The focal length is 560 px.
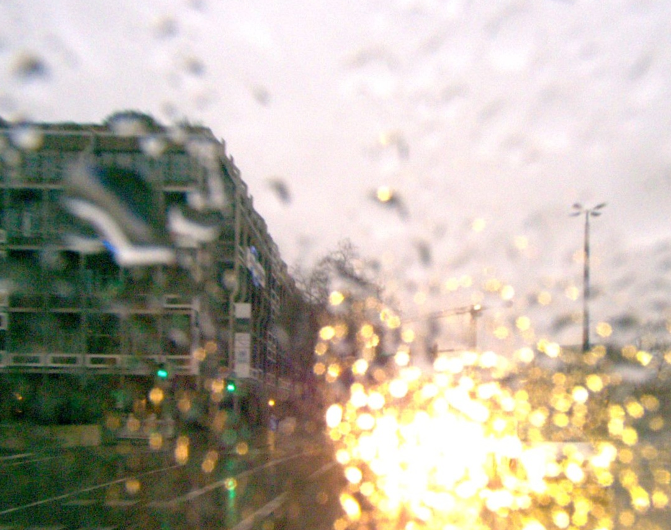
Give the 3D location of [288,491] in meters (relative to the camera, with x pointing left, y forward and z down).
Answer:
(0.97, 11.09, 4.61)

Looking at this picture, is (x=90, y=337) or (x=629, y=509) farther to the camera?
(x=90, y=337)

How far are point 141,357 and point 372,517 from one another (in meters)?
32.6

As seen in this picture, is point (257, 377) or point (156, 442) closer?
point (156, 442)

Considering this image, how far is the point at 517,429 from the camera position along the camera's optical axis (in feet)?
35.0

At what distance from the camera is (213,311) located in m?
39.7

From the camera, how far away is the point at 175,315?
3954 centimetres

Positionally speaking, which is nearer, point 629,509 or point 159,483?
point 629,509

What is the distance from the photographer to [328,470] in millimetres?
14657

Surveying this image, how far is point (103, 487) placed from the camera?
1184 cm

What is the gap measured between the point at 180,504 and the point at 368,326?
3759 cm

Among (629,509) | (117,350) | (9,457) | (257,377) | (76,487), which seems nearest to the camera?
(629,509)

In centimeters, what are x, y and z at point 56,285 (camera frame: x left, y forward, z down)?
(1862, 4057, 170)

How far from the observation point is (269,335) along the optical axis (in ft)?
179

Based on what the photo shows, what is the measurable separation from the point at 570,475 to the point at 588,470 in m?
0.44

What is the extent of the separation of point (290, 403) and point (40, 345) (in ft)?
132

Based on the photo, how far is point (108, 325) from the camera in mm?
39638

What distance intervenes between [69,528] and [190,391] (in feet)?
127

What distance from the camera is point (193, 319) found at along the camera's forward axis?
39.5 metres

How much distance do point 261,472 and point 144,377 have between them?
26.8 metres

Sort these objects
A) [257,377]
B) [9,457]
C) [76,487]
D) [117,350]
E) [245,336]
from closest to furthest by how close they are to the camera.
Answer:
[76,487], [9,457], [245,336], [117,350], [257,377]

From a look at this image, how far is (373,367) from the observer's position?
2410 inches

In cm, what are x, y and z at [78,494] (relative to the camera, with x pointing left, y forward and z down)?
(514, 1092, 454)
